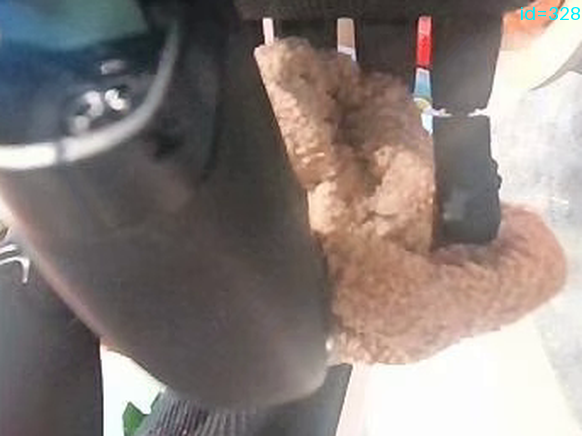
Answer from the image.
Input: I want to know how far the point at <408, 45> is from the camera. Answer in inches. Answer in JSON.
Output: {"result_in": 4.2}
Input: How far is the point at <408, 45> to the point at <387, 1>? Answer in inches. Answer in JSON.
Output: {"result_in": 1.6}
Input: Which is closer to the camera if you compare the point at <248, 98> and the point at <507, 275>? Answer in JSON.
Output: {"result": "point at <248, 98>"}
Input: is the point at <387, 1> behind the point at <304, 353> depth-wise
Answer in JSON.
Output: {"result": false}
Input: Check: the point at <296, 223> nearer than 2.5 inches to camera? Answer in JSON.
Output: {"result": false}
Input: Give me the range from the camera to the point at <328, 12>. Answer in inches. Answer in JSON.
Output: {"result_in": 3.0}
